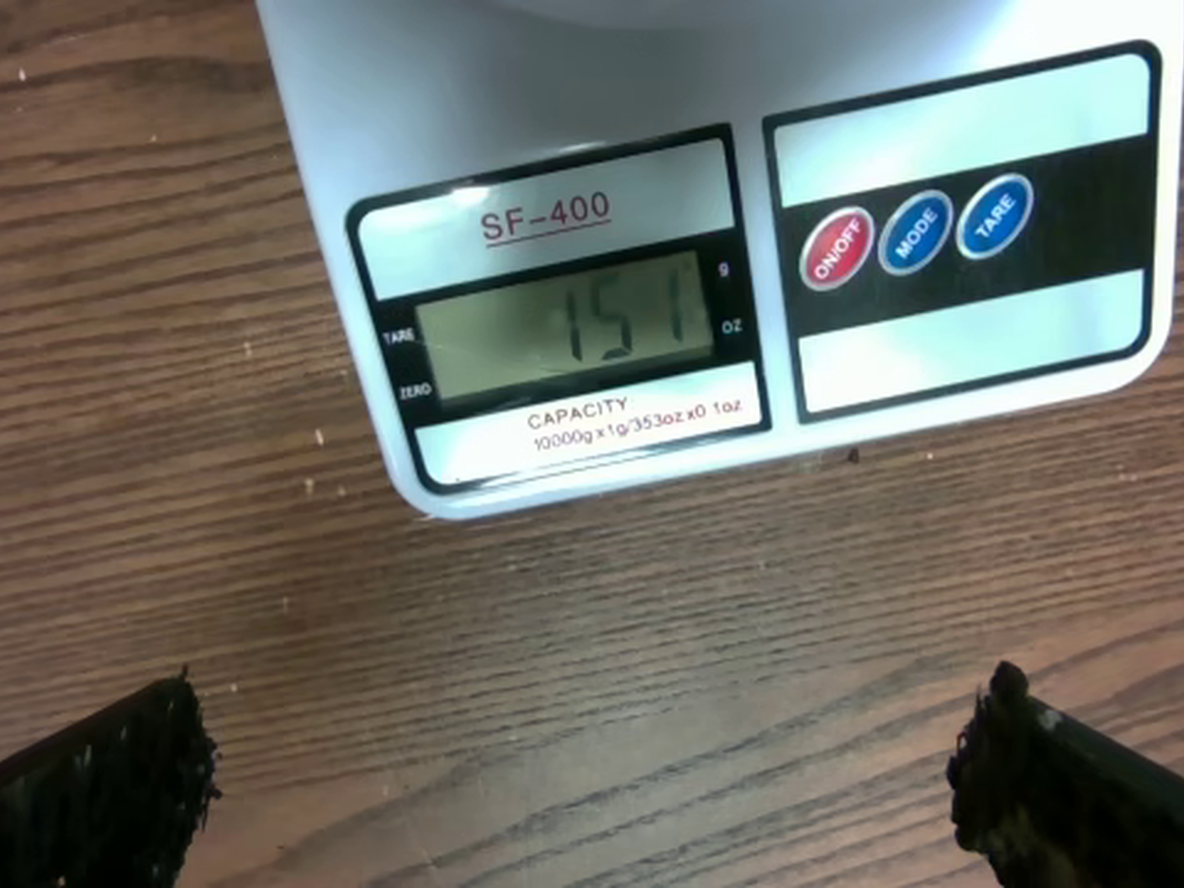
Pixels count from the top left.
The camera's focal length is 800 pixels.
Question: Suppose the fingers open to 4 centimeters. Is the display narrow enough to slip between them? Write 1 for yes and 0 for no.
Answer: 1

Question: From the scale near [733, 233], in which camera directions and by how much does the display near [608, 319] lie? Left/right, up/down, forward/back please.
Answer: Left by 2.2 centimeters, down by 1.5 centimeters, forward by 0.5 centimeters

